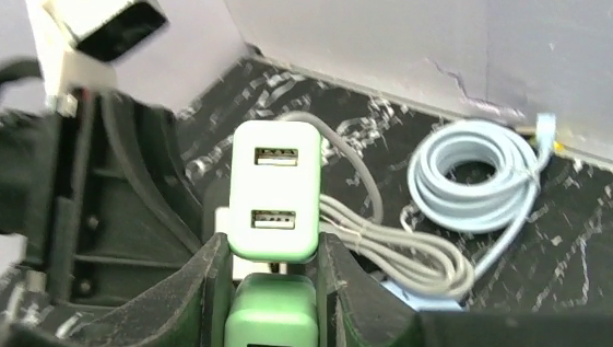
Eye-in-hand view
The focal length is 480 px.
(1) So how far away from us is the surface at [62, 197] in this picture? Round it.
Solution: Roughly 8 inches.
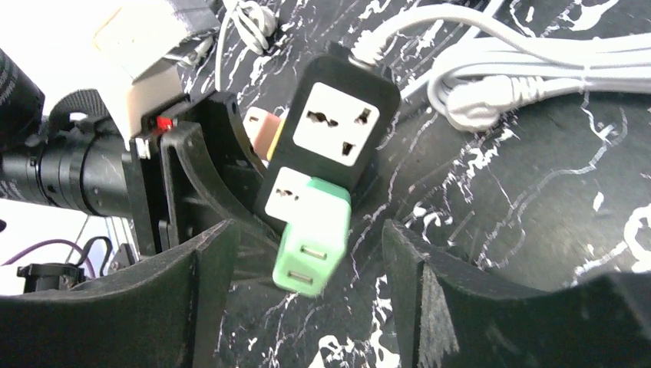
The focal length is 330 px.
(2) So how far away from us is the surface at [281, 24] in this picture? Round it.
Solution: Roughly 17 inches.
